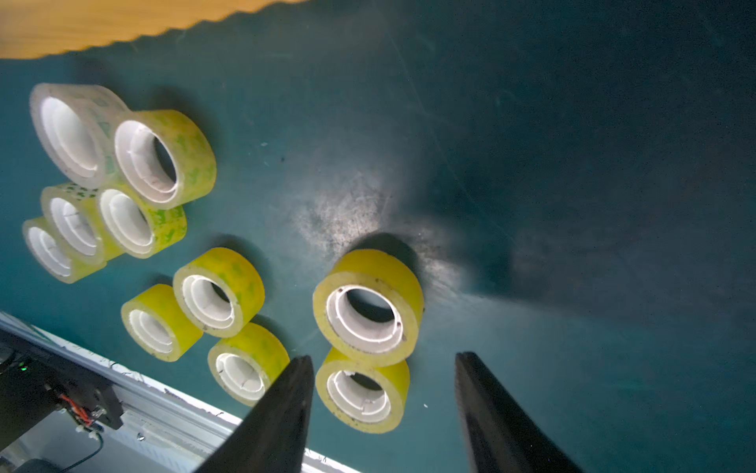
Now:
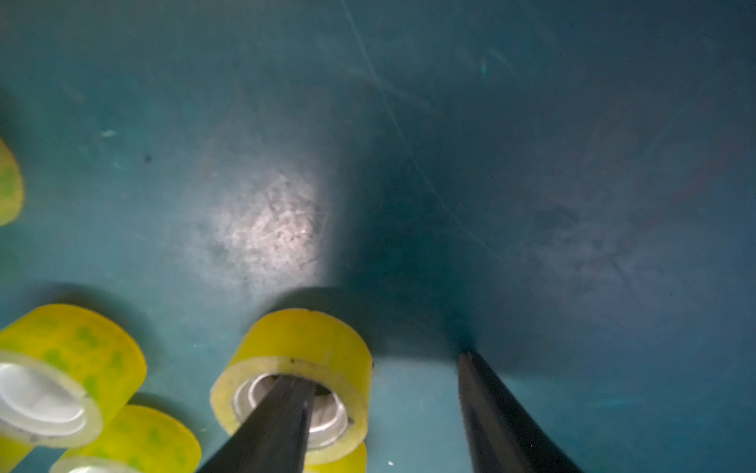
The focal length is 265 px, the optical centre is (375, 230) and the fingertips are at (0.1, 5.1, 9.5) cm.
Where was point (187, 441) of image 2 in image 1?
[282, 354]
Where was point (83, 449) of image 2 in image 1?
[229, 340]
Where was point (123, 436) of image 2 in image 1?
[248, 340]
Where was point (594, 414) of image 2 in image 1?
[608, 395]
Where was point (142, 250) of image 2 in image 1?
[272, 217]
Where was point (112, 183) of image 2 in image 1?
[261, 173]
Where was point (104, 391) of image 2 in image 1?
[244, 304]
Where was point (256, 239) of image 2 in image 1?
[340, 214]
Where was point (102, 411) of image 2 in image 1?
[243, 316]
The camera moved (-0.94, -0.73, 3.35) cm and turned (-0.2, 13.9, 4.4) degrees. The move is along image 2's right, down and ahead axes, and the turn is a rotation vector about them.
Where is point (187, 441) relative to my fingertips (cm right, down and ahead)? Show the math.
In image 1: (282, 354)
Lens distortion: small
With the camera's turn undone = (282, 354) rotated by (0.2, -13.9, -4.4) degrees = (213, 378)
Parallax in y = 378 - 441 = -63 px
Pixels from centre = 378 - 230 = 148 px
Depth = (focal length * move down - pixels from centre * move ahead) / parallax = (265 * (-0.73) - 148 * 3.35) / (-63) = (-193.45 - 495.8) / (-63) = -689.25 / (-63) = 10.9 cm
Right of the camera ≈ -7.8 cm
Down from the camera ≈ 8.1 cm
From the fingertips = (right, down, depth) - fingertips = (-7.8, 8.1, 10.9) - (0.1, 5.1, 9.5) = (-7.9, 3.0, 1.4) cm
Is that point where the fingertips would close? no
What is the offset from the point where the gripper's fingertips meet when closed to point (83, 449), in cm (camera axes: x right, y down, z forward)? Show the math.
In image 1: (229, 340)
Lens distortion: small
With the camera's turn undone = (229, 340) rotated by (0.2, -13.9, -4.4) degrees = (142, 375)
Parallax in y = 375 - 449 = -74 px
Pixels from centre = 375 - 230 = 145 px
Depth = (focal length * move down - pixels from centre * move ahead) / parallax = (265 * (-0.73) - 145 * 3.35) / (-74) = (-193.45 - 485.75) / (-74) = -679.2 / (-74) = 9.2 cm
Right of the camera ≈ -10.1 cm
Down from the camera ≈ 7.1 cm
From the fingertips = (right, down, depth) - fingertips = (-10.1, 7.1, 9.2) - (0.1, 5.1, 9.5) = (-10.2, 2.0, -0.3) cm
Is that point where the fingertips would close? no
